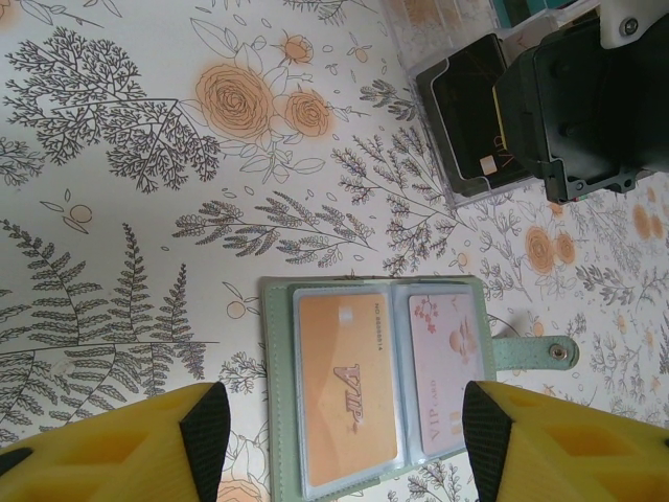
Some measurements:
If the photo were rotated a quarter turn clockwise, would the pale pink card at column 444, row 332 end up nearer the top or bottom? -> bottom
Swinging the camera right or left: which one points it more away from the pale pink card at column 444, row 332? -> left
